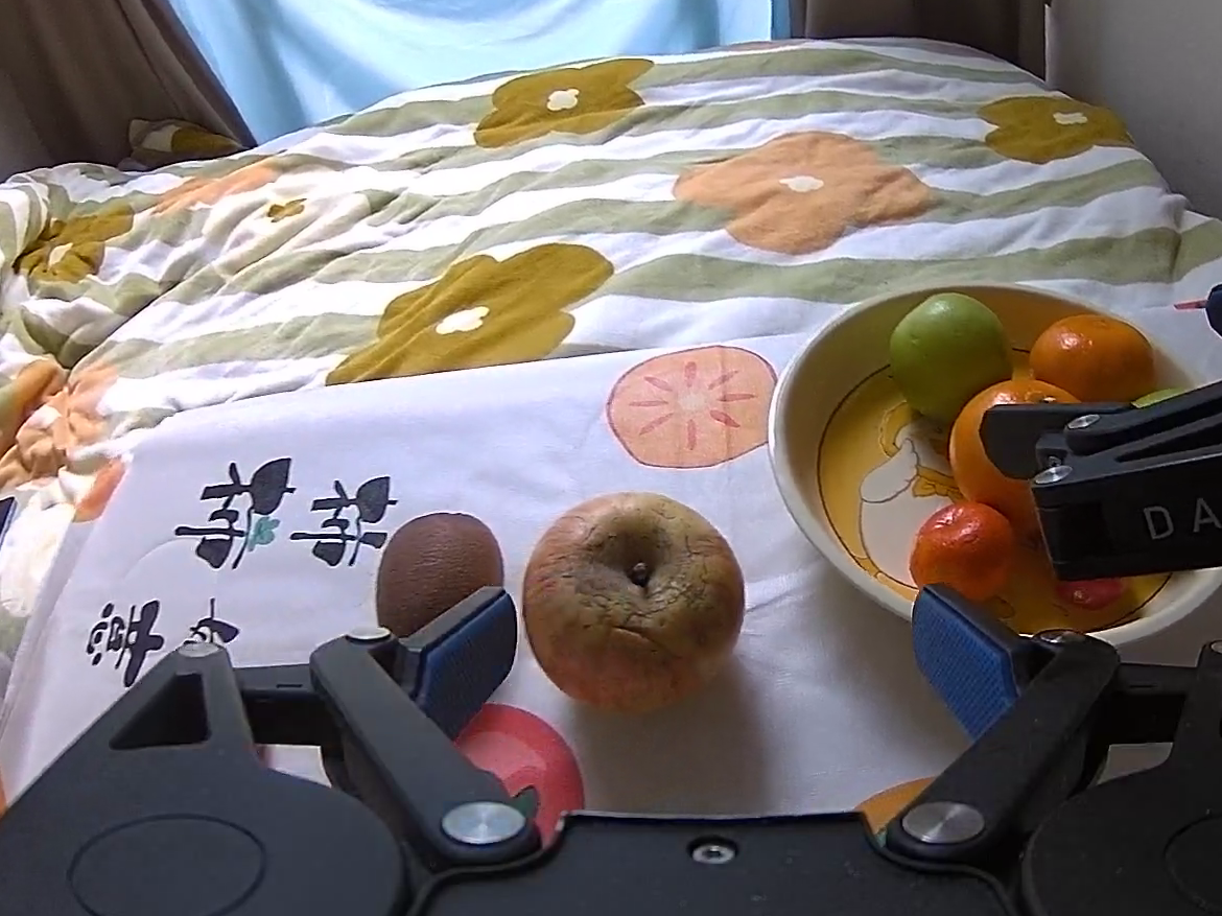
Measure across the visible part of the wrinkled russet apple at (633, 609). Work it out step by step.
True size ~ 6.9 cm
Edges: (633, 492), (633, 713)
Size in the image = 713 - 492 = 221 px
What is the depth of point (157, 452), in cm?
36.6
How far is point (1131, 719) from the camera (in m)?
0.088
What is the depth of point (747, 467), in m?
0.329
